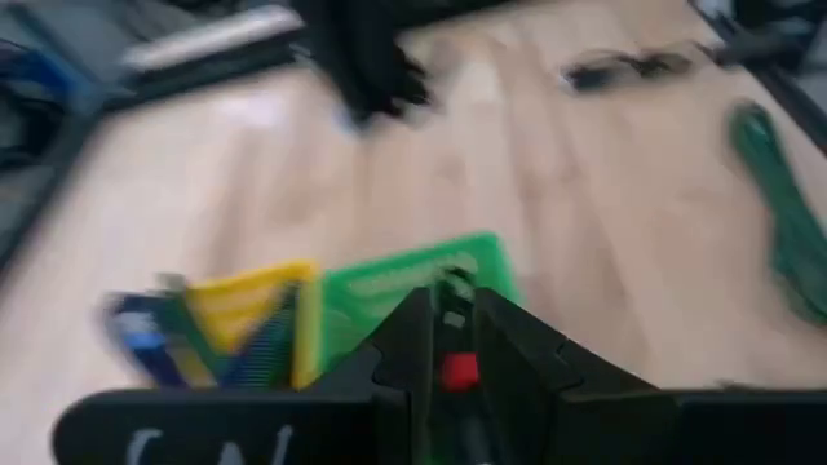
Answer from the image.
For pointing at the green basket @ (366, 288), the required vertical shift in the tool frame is down.
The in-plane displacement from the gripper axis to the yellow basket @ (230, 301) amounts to 13 cm to the left and 8 cm down.
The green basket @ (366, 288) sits 26 cm from the camera.
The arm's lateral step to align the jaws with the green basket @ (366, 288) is 4 cm to the left.
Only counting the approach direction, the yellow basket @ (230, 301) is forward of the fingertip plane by 15 cm.
